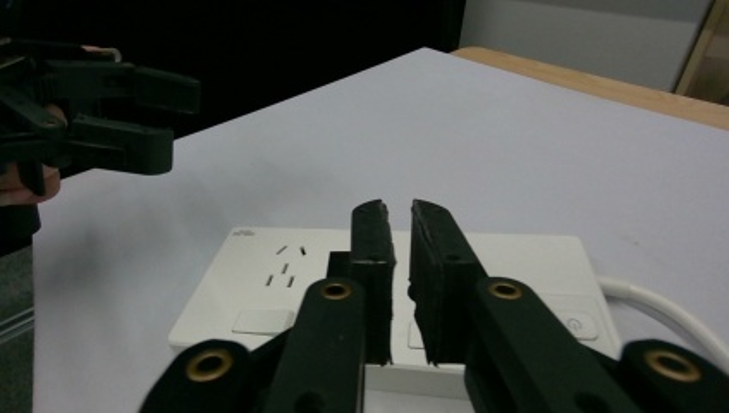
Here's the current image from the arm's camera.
which nearer point x=716, y=121 vs point x=442, y=307:
point x=442, y=307
straight-line distance point x=599, y=81 to point x=716, y=121 (cm):
12.8
point x=599, y=81 distance to camera (cm):
44.2
point x=406, y=369 camera range (cm):
16.3
point x=64, y=62 distance from lens (cm):
22.4
